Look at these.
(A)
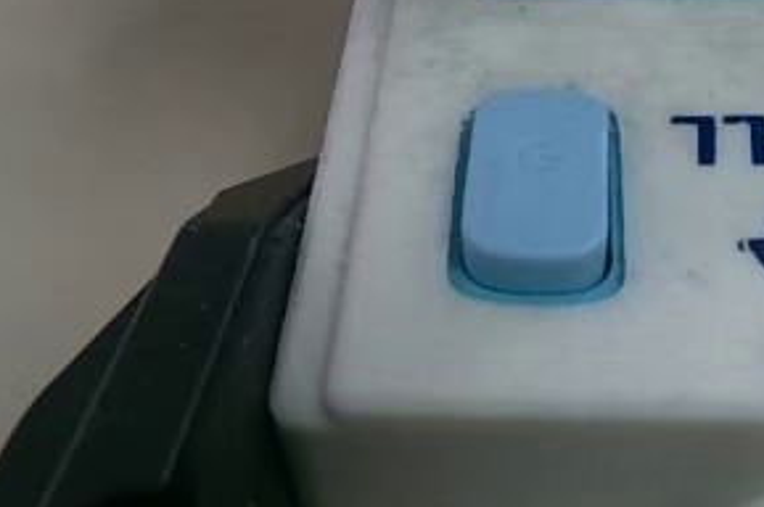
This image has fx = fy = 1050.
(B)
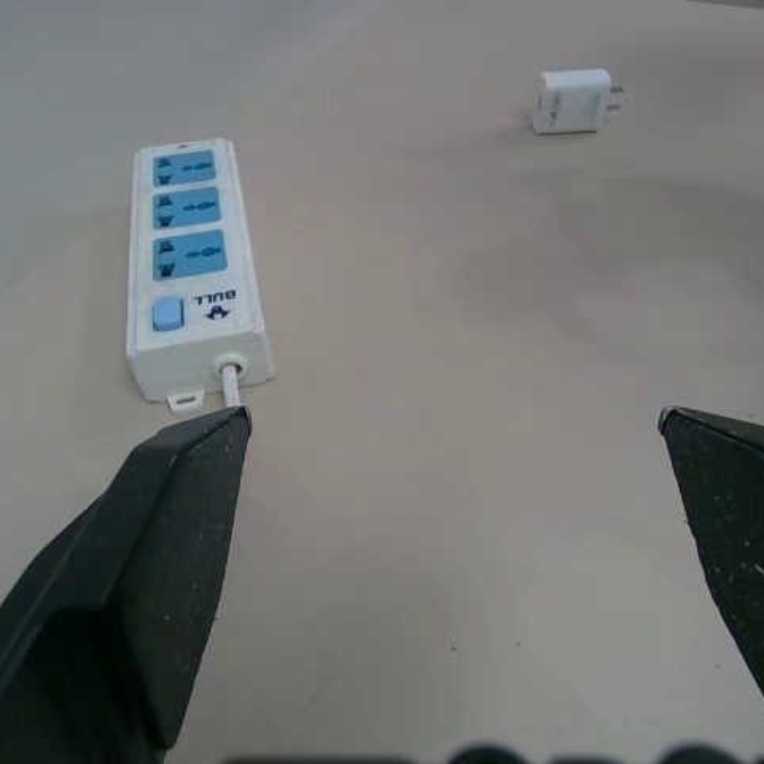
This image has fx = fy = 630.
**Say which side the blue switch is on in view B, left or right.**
Left.

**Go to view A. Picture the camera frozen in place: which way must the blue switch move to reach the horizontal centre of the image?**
Left.

